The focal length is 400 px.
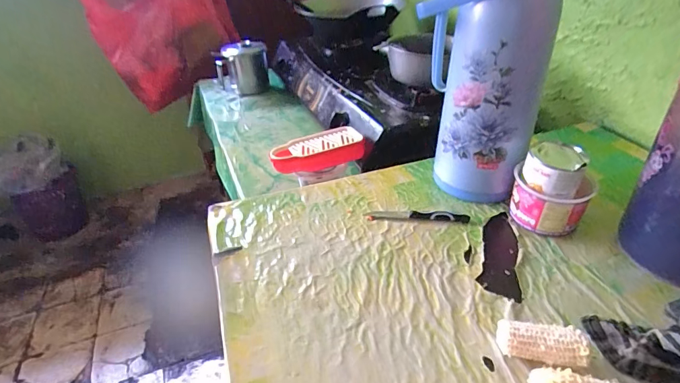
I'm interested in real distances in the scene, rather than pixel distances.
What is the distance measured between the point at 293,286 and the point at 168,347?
100.7 cm

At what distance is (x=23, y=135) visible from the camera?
1722 millimetres

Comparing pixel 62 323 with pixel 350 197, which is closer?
pixel 350 197

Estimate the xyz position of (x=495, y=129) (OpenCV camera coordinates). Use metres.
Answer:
(0.217, -0.087, 0.560)

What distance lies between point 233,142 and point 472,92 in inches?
25.41

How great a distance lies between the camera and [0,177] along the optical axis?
1598 millimetres

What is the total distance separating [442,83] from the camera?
64.4 cm

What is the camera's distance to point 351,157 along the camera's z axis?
2.488ft

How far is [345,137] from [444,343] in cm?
44.8

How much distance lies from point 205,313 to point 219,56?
0.863 metres

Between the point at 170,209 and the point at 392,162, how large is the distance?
151.4cm

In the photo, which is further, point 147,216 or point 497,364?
point 147,216

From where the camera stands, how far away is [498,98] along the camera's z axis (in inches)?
21.25

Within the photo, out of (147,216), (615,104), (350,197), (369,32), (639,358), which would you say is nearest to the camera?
(639,358)

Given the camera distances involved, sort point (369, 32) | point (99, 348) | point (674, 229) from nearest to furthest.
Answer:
point (674, 229) < point (369, 32) < point (99, 348)

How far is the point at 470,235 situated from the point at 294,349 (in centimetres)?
29.5

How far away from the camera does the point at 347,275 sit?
1.698 feet

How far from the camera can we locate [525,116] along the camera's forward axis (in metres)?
0.551

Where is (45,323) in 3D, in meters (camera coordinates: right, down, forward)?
(-1.049, 0.471, 1.422)

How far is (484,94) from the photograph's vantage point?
1.783ft

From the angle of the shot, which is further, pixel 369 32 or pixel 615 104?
pixel 369 32

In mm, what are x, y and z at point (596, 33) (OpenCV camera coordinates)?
(522, -322, 814)

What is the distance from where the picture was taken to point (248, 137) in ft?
3.432
